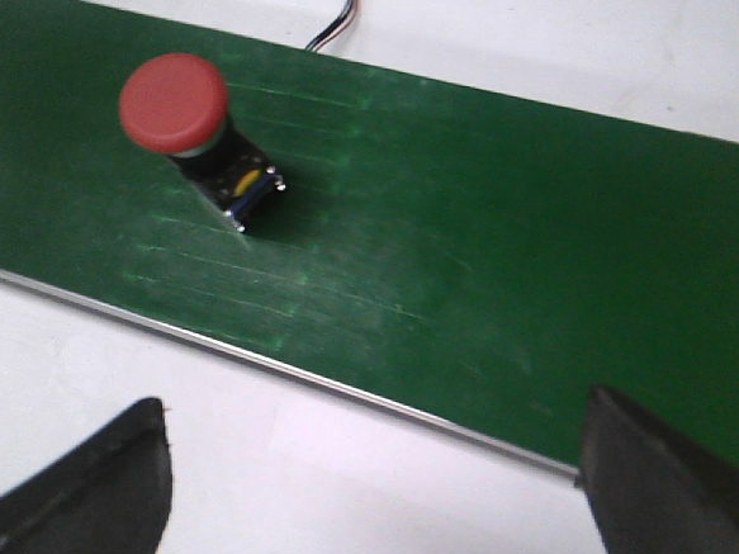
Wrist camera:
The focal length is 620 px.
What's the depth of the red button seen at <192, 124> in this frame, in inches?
about 8.2 in
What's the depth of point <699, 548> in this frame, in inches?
about 3.2 in
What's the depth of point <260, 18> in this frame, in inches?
about 15.7 in
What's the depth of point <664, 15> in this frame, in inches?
about 14.5 in
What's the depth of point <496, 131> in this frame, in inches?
about 10.9 in
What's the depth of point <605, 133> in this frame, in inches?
about 10.7 in
